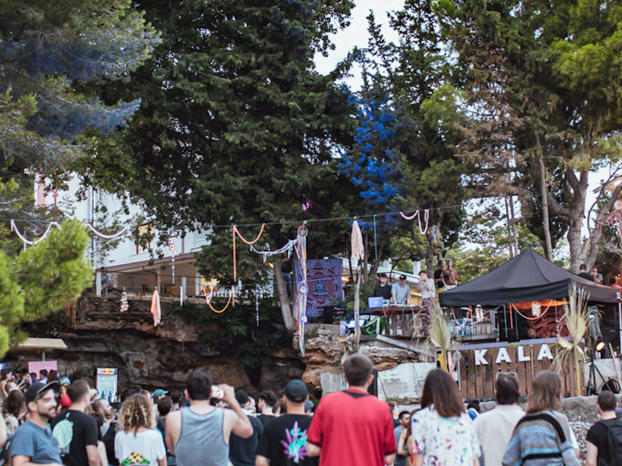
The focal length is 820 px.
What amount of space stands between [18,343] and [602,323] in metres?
13.2

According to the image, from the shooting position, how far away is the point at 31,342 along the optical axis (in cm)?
2038

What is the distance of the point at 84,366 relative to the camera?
29.9 meters

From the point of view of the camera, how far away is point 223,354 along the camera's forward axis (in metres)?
28.8

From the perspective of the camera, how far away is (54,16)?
13428 millimetres

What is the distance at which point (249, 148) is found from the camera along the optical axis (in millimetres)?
25805

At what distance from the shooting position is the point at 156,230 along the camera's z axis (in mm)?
29600

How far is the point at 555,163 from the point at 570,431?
1893 cm

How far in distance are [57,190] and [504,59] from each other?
12.7 metres

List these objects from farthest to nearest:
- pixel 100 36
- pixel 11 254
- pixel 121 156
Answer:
pixel 121 156
pixel 100 36
pixel 11 254

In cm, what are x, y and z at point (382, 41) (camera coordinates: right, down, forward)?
(239, -639, 2758)

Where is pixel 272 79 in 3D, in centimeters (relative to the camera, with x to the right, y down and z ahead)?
(-123, -495, 2672)

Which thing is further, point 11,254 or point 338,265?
point 338,265

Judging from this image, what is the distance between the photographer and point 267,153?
26104mm

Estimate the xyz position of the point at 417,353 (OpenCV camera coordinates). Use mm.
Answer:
(3115, 3514, 23862)

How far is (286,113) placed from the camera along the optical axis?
26.5 meters

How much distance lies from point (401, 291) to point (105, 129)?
1173 centimetres

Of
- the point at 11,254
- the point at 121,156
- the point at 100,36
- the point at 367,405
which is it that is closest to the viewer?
the point at 367,405

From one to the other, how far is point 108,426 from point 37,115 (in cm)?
689

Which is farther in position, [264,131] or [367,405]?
[264,131]

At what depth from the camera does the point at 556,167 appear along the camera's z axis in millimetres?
23227

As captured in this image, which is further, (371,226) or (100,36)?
(371,226)

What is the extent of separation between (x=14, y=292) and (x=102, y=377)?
9673 millimetres
